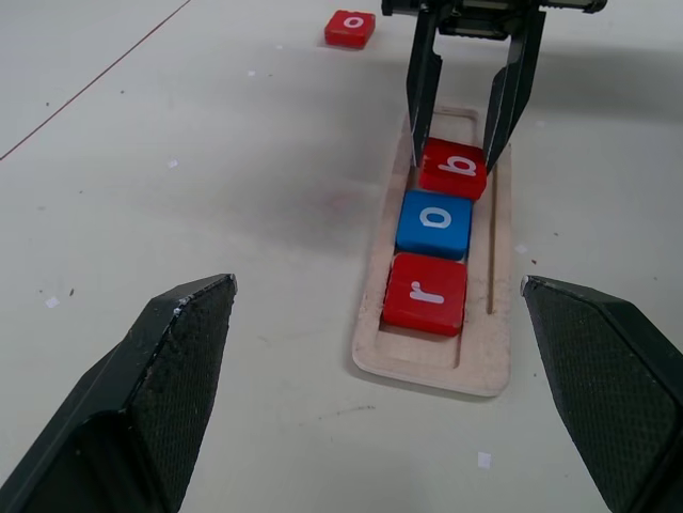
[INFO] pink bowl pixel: can't see any pink bowl
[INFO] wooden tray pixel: (496, 320)
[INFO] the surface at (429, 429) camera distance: 5.7 inches
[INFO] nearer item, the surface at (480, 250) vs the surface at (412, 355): the surface at (412, 355)
